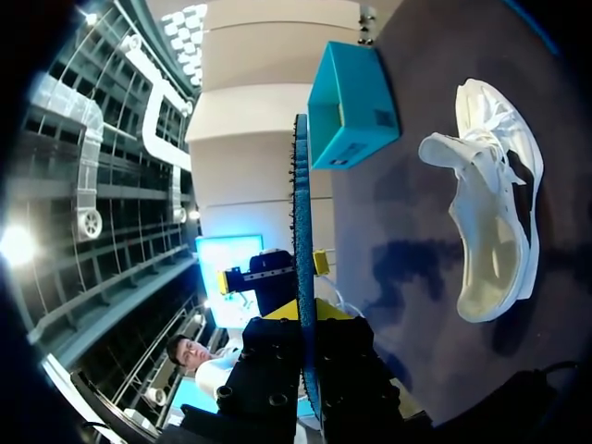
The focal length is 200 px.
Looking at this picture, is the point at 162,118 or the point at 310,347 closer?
the point at 310,347

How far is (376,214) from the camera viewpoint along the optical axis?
0.539 meters

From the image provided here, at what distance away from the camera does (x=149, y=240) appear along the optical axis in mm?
4672

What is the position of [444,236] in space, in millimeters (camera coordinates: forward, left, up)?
(287, -242, -15)

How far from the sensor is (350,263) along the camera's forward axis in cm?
78.1

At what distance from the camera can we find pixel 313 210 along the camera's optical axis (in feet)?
6.691

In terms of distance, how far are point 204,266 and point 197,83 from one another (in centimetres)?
628.3

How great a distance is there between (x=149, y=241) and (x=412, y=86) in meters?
6.922

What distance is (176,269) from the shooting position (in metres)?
5.399

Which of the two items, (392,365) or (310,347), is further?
(392,365)

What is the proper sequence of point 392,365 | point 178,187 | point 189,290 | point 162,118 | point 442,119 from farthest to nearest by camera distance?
1. point 189,290
2. point 178,187
3. point 162,118
4. point 392,365
5. point 442,119

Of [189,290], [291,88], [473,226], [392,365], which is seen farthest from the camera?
[189,290]

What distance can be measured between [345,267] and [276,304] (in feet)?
2.025

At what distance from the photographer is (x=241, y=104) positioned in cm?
154.6

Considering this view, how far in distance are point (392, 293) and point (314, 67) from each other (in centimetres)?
225.5

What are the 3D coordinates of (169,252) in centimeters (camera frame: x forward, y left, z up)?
(559.7, 491.6, -86.1)

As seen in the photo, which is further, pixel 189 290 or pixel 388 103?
pixel 189 290

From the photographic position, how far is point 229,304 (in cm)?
175.5

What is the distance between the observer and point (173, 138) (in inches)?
191.77

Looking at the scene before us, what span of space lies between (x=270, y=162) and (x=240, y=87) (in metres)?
0.996

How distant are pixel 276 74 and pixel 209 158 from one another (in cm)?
116.7

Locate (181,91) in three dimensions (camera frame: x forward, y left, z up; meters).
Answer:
(4.250, 4.236, 4.559)

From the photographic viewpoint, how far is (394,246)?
1.505ft
